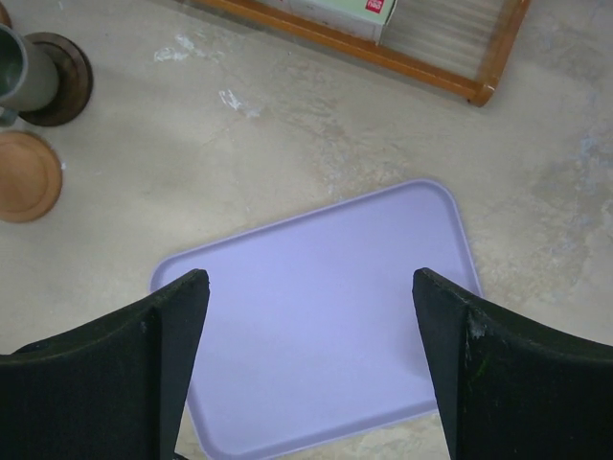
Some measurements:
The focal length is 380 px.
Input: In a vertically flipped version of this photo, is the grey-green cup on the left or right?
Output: left
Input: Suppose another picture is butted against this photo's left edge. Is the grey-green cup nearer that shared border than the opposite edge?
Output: yes
